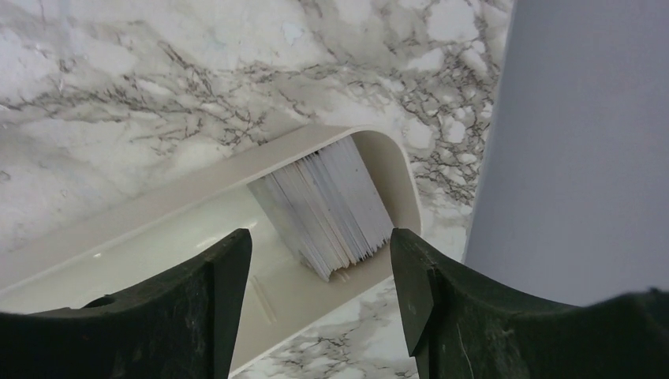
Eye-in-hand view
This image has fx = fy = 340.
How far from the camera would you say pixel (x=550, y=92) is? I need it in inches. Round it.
13 inches

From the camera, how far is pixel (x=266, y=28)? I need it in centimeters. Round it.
23 centimeters

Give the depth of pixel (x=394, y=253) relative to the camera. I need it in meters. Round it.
0.14 meters

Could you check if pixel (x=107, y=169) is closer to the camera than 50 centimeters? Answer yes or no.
Yes

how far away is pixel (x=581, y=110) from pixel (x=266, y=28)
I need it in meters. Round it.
0.28 meters

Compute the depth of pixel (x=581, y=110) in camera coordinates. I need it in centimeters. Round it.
30 centimeters

